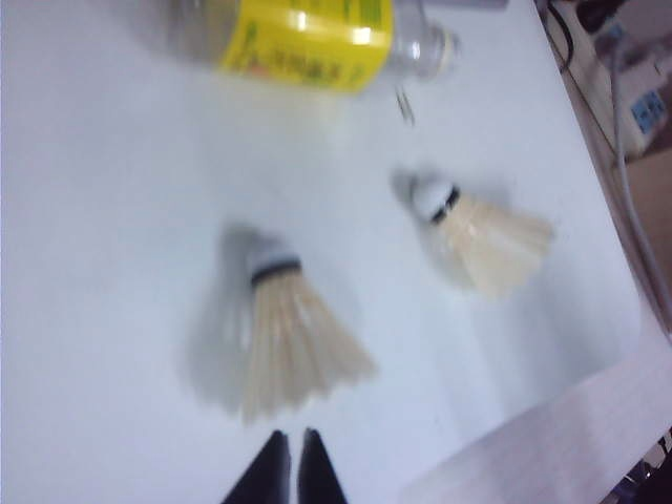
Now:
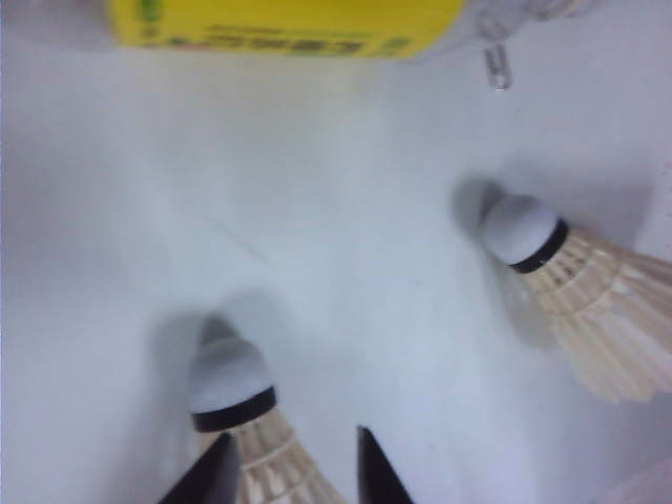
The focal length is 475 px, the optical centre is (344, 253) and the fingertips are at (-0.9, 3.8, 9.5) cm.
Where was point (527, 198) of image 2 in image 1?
[434, 177]
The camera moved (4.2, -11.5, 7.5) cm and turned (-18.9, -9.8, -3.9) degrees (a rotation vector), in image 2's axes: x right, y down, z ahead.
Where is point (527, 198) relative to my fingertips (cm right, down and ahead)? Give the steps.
In image 1: (434, 177)
Lens distortion: small
With the camera's turn undone = (434, 177) rotated by (18.9, 9.8, 3.9) degrees = (551, 2)
Parallax in y = 2 - 198 = -196 px
Pixels from centre = 2 - 253 = -251 px
Depth = (focal length · move down - pixels from centre · move ahead) / parallax = (475 · (-11.5) - (-251) · 7.5) / (-196) = (-5462.5 - (-1882.5)) / (-196) = -3580 / (-196) = 18.3 cm
Right of the camera = (x - centre x) · depth / focal length = (527 - 344) · 18.3 / 475 = 7.1 cm
Down from the camera = (y - centre y) · depth / focal length = (198 - 253) · 18.3 / 475 = -2.1 cm
Offset = (right, down, depth) - fingertips = (7.1, -2.1, 18.3) - (-0.9, 3.8, 9.5) = (8.0, -5.9, 8.8) cm
Between the fingers? no
